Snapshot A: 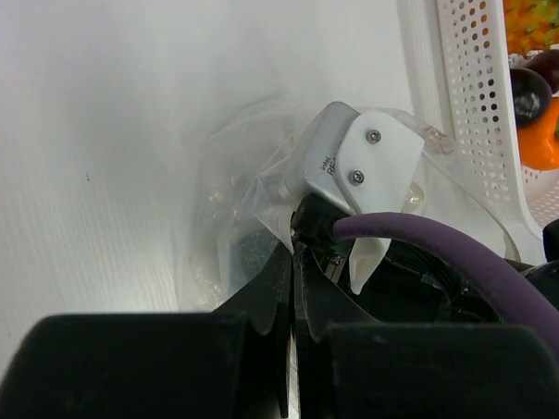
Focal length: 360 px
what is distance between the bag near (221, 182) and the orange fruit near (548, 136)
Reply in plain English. From the bag near (221, 182) to the orange fruit near (548, 136) it is 0.367 metres.
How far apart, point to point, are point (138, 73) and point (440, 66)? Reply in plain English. In the real scene, point (138, 73) and point (440, 66) are separated by 0.315 metres, point to point.
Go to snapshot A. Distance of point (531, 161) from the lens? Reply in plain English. The distance between the lens and point (531, 161) is 0.415 metres.
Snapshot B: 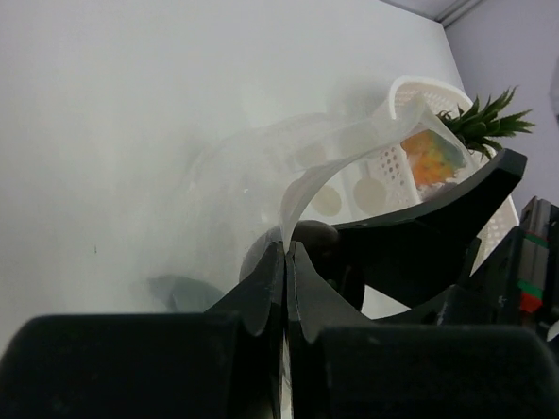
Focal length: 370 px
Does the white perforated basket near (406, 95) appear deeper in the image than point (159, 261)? yes
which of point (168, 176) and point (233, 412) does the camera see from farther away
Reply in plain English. Between point (168, 176) and point (233, 412), the one lying at greater depth is point (168, 176).
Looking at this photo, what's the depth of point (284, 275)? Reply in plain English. Point (284, 275) sits 0.108 metres from the camera.
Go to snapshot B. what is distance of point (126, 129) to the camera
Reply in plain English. From where the picture was taken, point (126, 129) is about 0.376 metres away.
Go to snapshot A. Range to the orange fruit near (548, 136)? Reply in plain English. Seen from the camera, the orange fruit near (548, 136) lies at a depth of 0.393 metres.
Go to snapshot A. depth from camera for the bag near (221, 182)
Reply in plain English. The distance between the lens and the bag near (221, 182) is 0.306 metres.
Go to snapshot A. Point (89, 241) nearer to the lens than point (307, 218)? no
